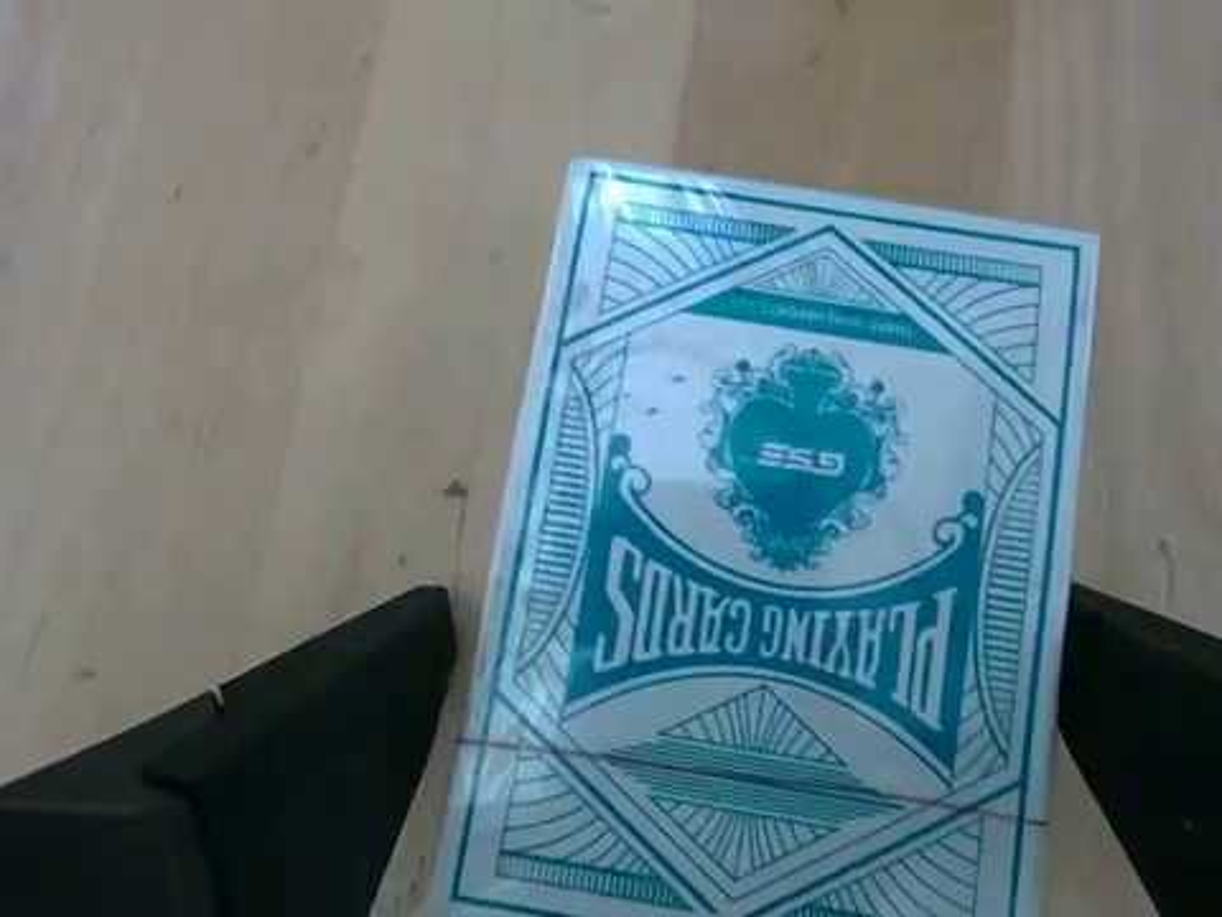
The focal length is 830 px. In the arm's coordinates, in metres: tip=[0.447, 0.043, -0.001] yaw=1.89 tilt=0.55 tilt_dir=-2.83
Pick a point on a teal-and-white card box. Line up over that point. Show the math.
Teal-and-white card box: pixel (757, 734)
Spot straight below the gripper: (734, 610)
Error right in the picture ≈ 0.001 m
Error up in the picture ≈ -0.014 m
Picture right, in the arm's axes = (cos(yaw), sin(yaw)) = (cos(1.89), sin(1.89)) = (-0.314, 0.949)
Picture up, in the arm's axes = (-sin(yaw), cos(yaw)) = (-0.949, -0.314)
Move = error right × picture right + error up × picture up = 0.001 × (-0.314, 0.949) + (-0.014) × (-0.949, -0.314) = (0.013, 0.005) m
Goal = tip + move = (0.447, 0.043) + (0.013, 0.005) = (0.460, 0.048) m
Distance to move = √(0.013² + 0.005²) = 0.014 m
Lined up before the move (within 0.02 m)? 0.014 < 0.02, so yes
